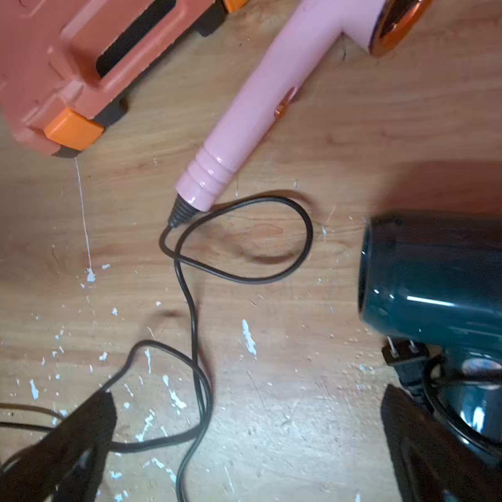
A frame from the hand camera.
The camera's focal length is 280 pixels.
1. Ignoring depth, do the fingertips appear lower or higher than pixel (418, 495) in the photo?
higher
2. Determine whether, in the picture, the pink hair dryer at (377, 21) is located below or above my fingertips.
above
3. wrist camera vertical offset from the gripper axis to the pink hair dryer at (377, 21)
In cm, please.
up by 11.8
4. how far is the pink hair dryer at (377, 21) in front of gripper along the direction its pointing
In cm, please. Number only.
11.2
